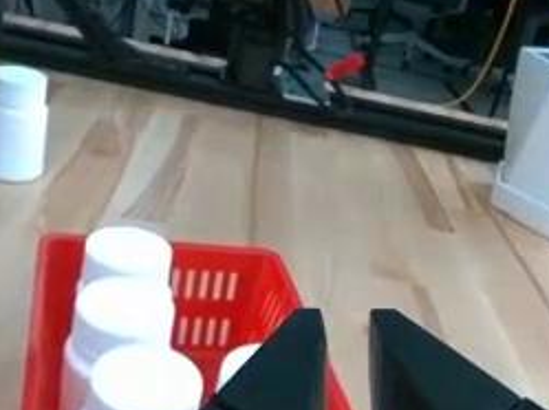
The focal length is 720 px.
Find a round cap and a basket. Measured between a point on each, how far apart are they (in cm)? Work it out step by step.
Round cap: at (128, 252), depth ≈ 29.8 cm
Basket: at (232, 283), depth ≈ 35.6 cm
Difference in the image plane ≈ 4.2 cm
Depth difference = 35.6 − 29.8 = 5.8 cm
Straight-line distance = √(difference in the image plane² + depth difference²) = √(4.2² + 5.8²) = 7.2 cm
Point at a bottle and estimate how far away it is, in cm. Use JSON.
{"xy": [148, 384], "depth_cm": 22.9}
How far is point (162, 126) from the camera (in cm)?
65.1
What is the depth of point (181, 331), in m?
0.359
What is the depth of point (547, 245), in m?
0.608
